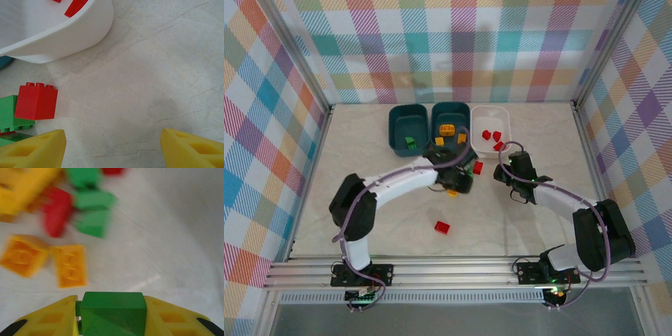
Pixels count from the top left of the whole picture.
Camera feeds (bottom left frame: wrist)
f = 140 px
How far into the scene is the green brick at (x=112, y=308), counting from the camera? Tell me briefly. 7.1 cm.
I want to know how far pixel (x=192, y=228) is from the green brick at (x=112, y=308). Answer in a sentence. They're about 17.8 cm apart.
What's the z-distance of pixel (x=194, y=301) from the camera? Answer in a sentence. The depth is 20.6 cm.
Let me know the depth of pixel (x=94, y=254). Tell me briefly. Depth: 17.7 cm.
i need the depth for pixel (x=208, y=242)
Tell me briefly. Close to 19.8 cm.
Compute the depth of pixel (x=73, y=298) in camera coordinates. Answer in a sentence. I'd say 8.6 cm.
